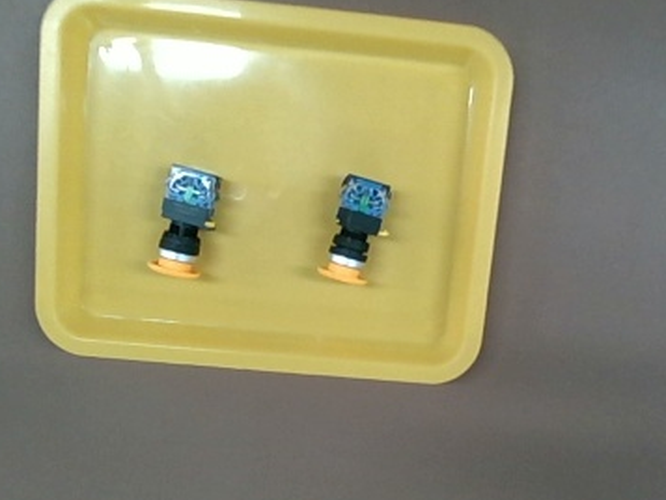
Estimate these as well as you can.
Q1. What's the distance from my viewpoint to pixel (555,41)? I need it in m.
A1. 0.545

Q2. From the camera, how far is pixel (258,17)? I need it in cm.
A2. 52.5

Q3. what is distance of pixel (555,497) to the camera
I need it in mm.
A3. 583

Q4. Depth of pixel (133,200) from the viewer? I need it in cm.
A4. 56.6

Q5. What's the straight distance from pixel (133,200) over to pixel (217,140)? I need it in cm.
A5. 7.9

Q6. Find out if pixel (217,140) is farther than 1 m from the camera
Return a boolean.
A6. False

